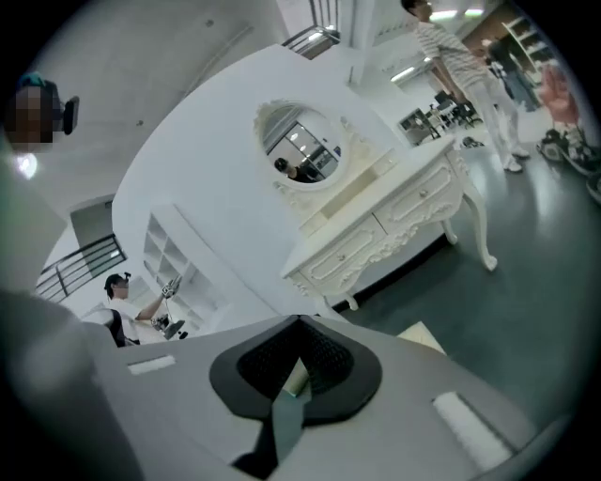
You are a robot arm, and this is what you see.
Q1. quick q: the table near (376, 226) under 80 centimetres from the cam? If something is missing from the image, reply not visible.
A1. Yep.

